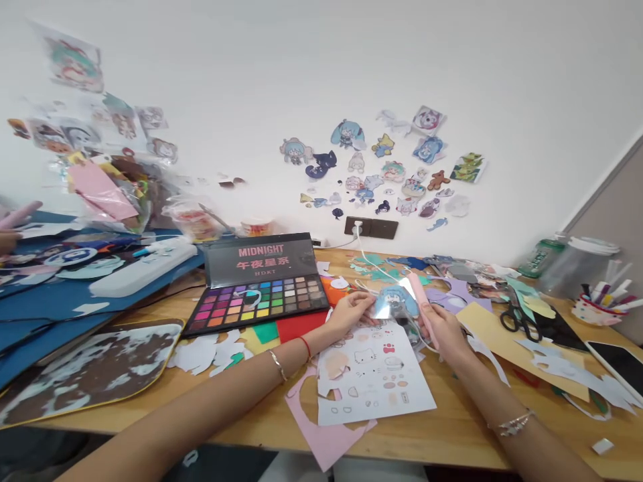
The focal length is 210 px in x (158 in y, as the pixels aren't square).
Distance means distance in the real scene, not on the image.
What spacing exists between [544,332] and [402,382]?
53.3 centimetres

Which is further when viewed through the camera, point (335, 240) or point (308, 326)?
point (335, 240)

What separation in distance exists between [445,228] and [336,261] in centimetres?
38.8

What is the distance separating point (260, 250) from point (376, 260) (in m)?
0.360

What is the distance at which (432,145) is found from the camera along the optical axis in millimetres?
513

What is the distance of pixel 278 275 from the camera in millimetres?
543

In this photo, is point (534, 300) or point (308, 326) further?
point (534, 300)

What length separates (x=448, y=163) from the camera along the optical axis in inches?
20.86

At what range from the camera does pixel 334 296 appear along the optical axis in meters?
0.462

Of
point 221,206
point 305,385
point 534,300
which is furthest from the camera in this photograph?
point 221,206

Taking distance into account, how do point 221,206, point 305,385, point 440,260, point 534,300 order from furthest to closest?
point 221,206 > point 440,260 > point 534,300 > point 305,385

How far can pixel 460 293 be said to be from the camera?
19.36 inches

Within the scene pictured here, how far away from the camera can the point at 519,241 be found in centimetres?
58.9

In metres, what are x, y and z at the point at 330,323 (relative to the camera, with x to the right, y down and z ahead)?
(0.017, 0.188, 0.363)

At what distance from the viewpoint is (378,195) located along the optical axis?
2.054 ft

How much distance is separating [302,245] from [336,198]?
23.3 centimetres

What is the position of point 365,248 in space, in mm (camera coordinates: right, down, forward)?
(160, 38, 742)

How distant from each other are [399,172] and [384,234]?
0.848ft

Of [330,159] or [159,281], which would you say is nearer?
[159,281]

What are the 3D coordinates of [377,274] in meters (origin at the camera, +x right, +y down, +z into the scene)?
(0.165, 0.130, 0.602)

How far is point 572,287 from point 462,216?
0.405m

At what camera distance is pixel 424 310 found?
1.135 ft

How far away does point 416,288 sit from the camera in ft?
1.253
